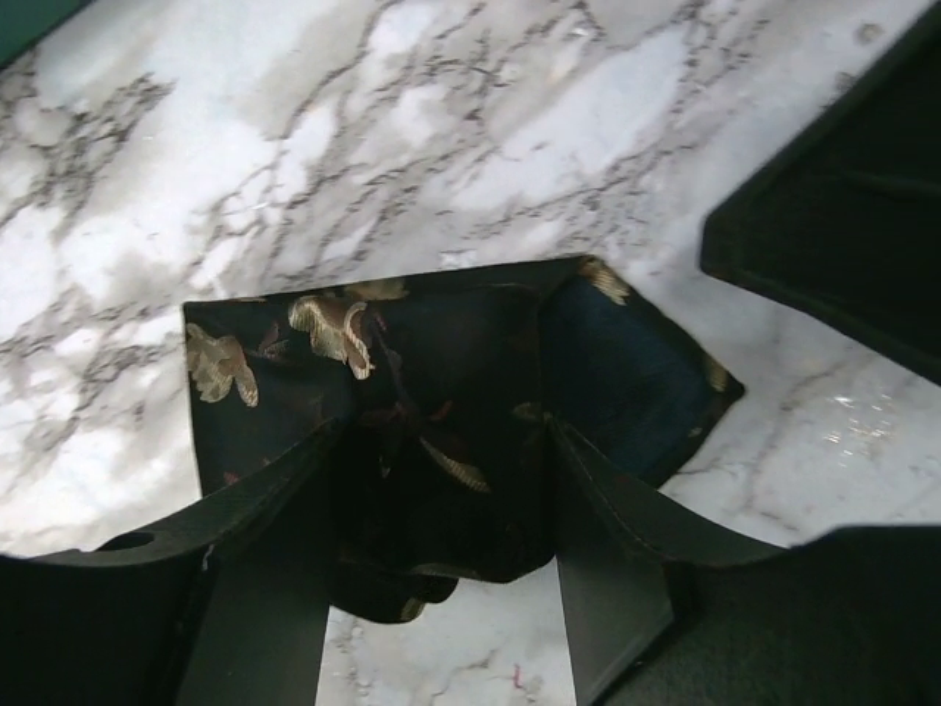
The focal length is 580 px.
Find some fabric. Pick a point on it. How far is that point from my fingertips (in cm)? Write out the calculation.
Where the fingertips would meet: at (449, 433), depth ≈ 14.9 cm
Fabric: at (433, 375), depth ≈ 13.3 cm
Forward = object depth - fingertip depth = 13.3 - 14.9 = -1.6 cm
Right of the fingertips ≈ -0.3 cm
Down from the fingertips ≈ -1.5 cm
Straight-line distance = sqrt(forward^2 + right^2 + down^2) = sqrt((-1.6)^2 + (-0.3)^2 + (-1.5)^2) = 2.2 cm
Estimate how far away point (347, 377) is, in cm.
13.7
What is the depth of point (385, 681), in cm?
19.8
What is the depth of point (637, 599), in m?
0.069
